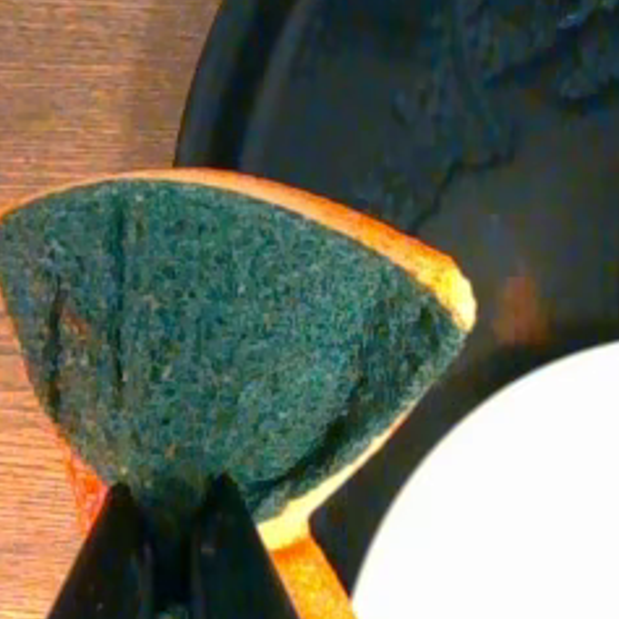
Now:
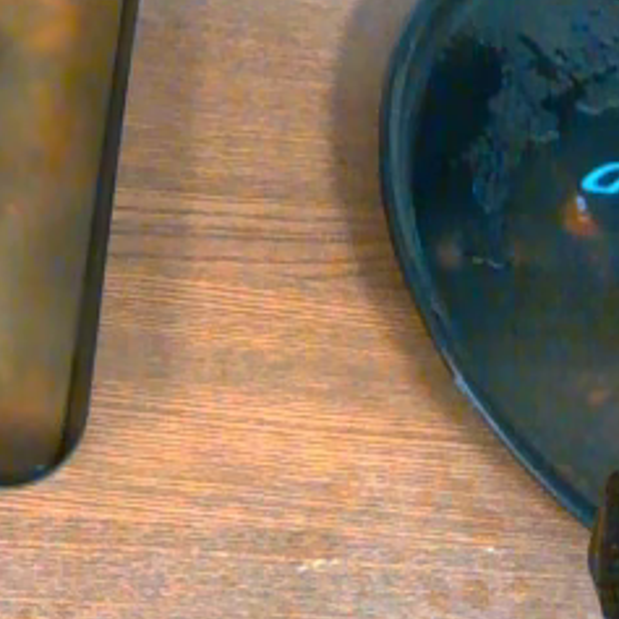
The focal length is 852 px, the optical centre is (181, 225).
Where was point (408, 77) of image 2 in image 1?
[233, 72]
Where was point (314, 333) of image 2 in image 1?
[64, 498]
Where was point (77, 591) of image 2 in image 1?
out of view
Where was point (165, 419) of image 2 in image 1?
out of view
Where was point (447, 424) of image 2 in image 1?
out of view
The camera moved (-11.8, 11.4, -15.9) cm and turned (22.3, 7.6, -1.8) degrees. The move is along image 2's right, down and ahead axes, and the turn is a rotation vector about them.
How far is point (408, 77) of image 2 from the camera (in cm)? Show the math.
Same point in image 1: (233, 72)
Lens distortion: small
Corrected for the turn = (233, 72) rotated by (-22.3, -7.6, 1.8) degrees = (118, 408)
Disparity in y = 408 - 77 = 331 px
Pixels from centre = 408 - 225 = 183 px
Depth = (focal length × move down - pixels from centre × move ahead) / disparity = (852 × 11.4 - 183 × (-15.9)) / 331 = (9712.8 - (-2909.7)) / 331 = 12622.5 / 331 = 38.1 cm
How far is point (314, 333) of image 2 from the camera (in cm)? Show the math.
Same point in image 1: (64, 498)
Lens distortion: small
Corrected for the turn = (64, 498) rotated by (-22.3, -7.6, 1.8) degrees = (-118, 953)
Disparity in y = 953 - 333 = 620 px
Pixels from centre = 953 - 225 = 728 px
Depth = (focal length × move down - pixels from centre × move ahead) / disparity = (852 × 11.4 - 728 × (-15.9)) / 620 = (9712.8 - (-11575.2)) / 620 = 21288 / 620 = 34.3 cm
